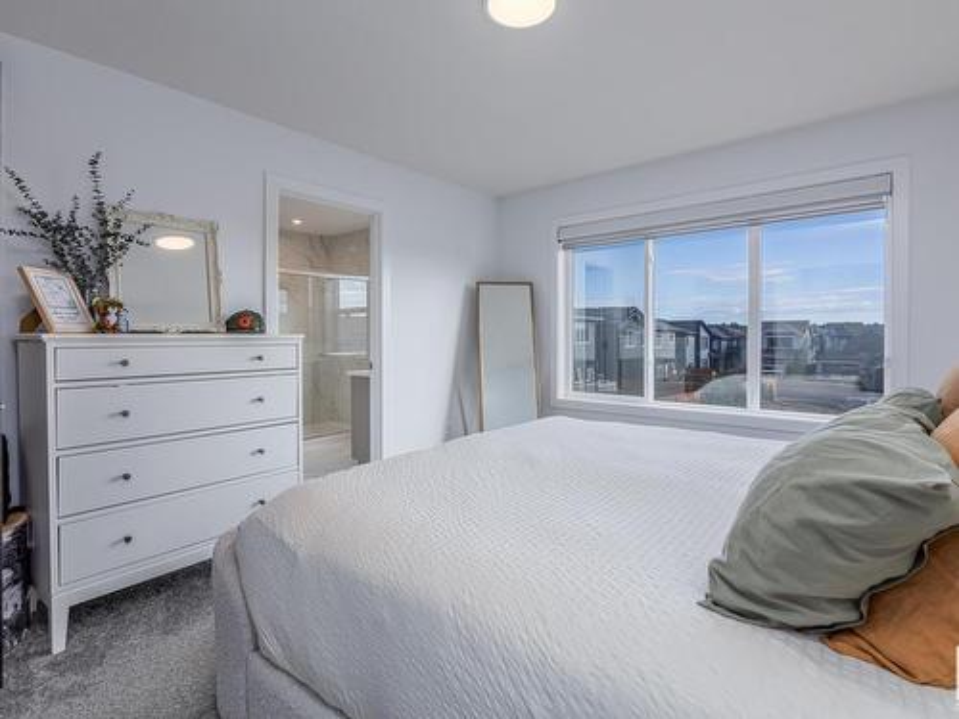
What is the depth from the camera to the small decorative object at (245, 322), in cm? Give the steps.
Edge pixels: (225, 321), (265, 322)
Real span parallel to the image plane ≈ 21.2 cm
Apparent span = √((265 - 225)² + (322 - 321)²) = 40 px
Focal length ≈ 480 px
Depth = focal length × real span / apparent span = 480 × 21.2 / 40 = 254.4 cm
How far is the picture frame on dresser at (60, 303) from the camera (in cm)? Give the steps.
Edge pixels: (18, 268), (92, 329)
Real span parallel to the image plane ≈ 40.0 cm
Apparent span = √((92 - 18)² + (329 - 268)²) = 96 px
Depth = focal length × real span / apparent span = 480 × 40.0 / 96 = 200.0 cm
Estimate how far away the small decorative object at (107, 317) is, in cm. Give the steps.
Edge pixels: (107, 297), (107, 333)
Real span parallel to the image plane ≈ 15.5 cm
Apparent span = 333 - 297 = 36 px
Depth = focal length × real span / apparent span = 480 × 15.5 / 36 = 206.7 cm
